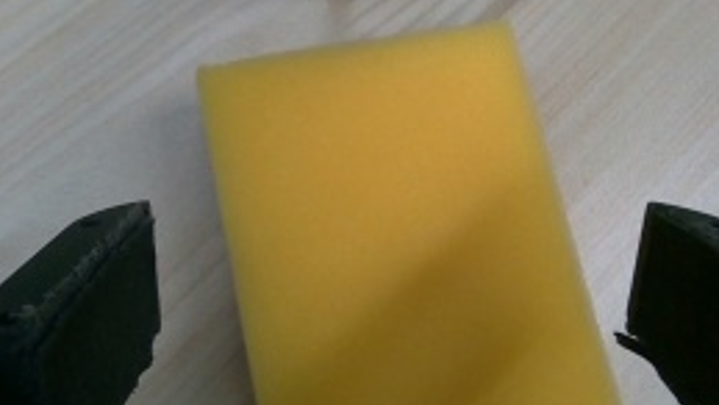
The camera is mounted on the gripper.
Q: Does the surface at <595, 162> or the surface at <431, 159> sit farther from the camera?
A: That would be the surface at <595, 162>.
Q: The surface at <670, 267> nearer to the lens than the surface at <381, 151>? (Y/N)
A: Y.
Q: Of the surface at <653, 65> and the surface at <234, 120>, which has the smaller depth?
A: The closer one is the surface at <234, 120>.
